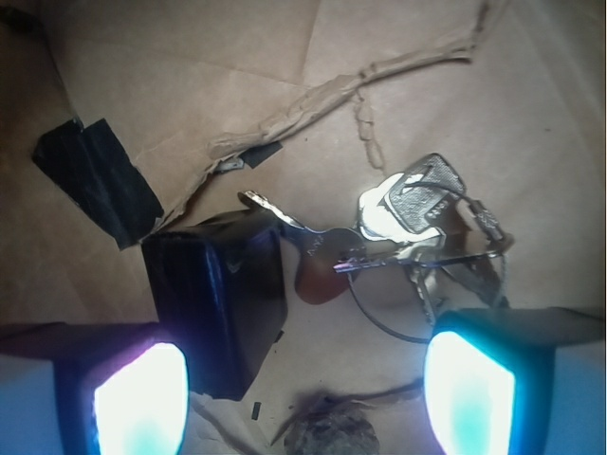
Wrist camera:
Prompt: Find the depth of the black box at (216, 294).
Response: 7 centimeters

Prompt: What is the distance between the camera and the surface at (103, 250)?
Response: 12 centimeters

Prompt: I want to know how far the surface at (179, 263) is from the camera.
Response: 7 centimeters

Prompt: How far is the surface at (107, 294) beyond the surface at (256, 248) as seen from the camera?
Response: 2 centimeters

